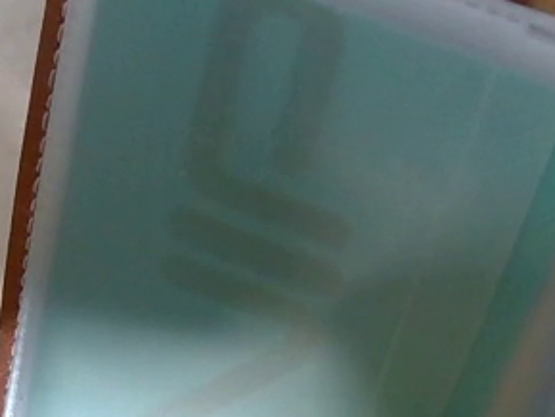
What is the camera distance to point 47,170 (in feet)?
0.31

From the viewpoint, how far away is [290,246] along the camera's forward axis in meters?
0.08

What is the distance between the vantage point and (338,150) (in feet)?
0.26

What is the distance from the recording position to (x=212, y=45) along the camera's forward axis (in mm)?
83

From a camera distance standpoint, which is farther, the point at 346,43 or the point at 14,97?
the point at 14,97

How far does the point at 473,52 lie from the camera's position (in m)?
0.07

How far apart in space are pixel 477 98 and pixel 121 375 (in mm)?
56

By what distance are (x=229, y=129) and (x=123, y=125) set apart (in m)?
0.01

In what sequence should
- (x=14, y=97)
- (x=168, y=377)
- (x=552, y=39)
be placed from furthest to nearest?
(x=14, y=97), (x=168, y=377), (x=552, y=39)

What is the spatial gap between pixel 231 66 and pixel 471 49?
0.084ft

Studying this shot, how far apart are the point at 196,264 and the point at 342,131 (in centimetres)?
2.4

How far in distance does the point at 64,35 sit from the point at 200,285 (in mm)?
32

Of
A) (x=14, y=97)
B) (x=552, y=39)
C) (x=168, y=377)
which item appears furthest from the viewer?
(x=14, y=97)

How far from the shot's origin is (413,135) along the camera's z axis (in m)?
0.08

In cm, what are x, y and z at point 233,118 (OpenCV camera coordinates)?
(-0.4, -1.0, 8.4)

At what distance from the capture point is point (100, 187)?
0.303 ft

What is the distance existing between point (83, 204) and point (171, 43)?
0.02 meters

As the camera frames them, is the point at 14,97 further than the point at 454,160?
Yes

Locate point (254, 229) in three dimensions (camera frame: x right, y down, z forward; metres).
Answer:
(-0.002, 0.002, 0.085)

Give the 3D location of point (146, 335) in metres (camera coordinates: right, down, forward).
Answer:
(-0.015, 0.015, 0.094)

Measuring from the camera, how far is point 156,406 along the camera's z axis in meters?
0.10

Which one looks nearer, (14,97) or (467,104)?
(467,104)

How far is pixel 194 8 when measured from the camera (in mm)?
83
